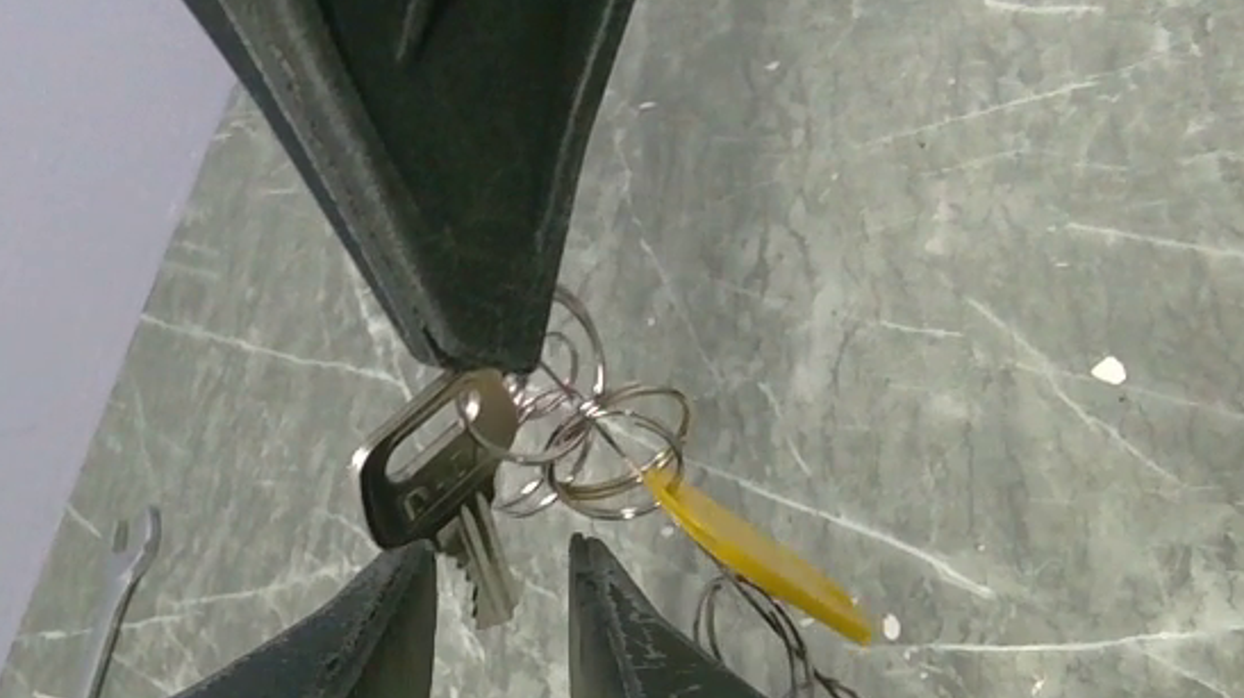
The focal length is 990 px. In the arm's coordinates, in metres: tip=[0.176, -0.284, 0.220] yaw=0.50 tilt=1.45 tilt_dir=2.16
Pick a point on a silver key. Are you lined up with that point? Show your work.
Silver key: at (428, 483)
Spot straight below the gripper: (500, 553)
Error right in the picture ~ 0.008 m (measured parallel to the ground, though from here the point appears left of the landing spot)
Error up in the picture ~ -0.001 m
Picture right, in the arm's axes = (cos(yaw), sin(yaw)) = (cos(0.50), sin(0.50)) = (0.878, 0.479)
Picture up, in the arm's axes = (-sin(yaw), cos(yaw)) = (-0.479, 0.878)
Move = error right * picture right + error up * picture up = 0.008 * (0.878, 0.479) + (-0.001) * (-0.479, 0.878) = (0.008, 0.003) m
New position = tip + move = (0.176, -0.284) + (0.008, 0.003) = (0.184, -0.281) m
Length of the move = sqrt(0.008**2 + 0.003**2) = 0.009 m
Lined up (within 0.02 m)? 0.009 < 0.02, so yes
